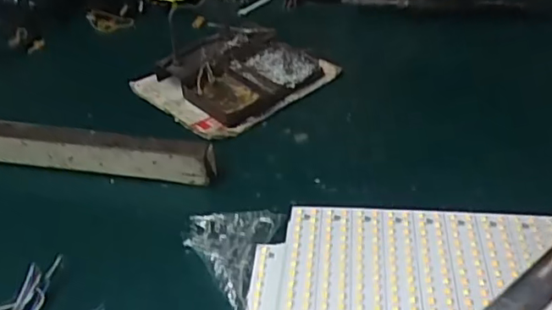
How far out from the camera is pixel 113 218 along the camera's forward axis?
1.450 ft

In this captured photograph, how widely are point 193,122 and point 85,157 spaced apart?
0.09 m

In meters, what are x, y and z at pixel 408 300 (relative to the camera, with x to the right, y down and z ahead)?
(0.068, 0.075, 0.296)

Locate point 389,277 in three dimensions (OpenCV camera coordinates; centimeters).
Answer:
(6.1, 6.6, 30.9)

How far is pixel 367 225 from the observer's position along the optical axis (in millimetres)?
339

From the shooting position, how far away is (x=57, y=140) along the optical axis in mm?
410

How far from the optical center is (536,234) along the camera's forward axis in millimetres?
326

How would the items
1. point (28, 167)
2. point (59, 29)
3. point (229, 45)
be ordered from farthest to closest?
point (59, 29) > point (229, 45) > point (28, 167)

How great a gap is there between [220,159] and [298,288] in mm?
151

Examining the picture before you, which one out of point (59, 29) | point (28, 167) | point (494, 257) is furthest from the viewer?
point (59, 29)

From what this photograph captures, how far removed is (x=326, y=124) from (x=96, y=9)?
0.31 metres

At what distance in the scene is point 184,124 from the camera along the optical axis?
1.536 feet

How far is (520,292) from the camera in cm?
19.0

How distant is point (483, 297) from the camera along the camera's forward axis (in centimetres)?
29.5

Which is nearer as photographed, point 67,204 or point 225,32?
point 67,204

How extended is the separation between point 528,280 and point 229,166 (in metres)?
0.27

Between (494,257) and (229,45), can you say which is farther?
(229,45)

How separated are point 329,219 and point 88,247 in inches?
8.56

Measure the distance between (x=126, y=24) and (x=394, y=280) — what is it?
42.3 cm

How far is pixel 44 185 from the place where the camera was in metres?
0.43

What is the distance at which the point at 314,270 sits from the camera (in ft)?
1.04

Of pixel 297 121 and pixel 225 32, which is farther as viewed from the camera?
pixel 225 32

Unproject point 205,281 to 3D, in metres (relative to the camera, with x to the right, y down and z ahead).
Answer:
(-0.042, 0.075, 0.341)
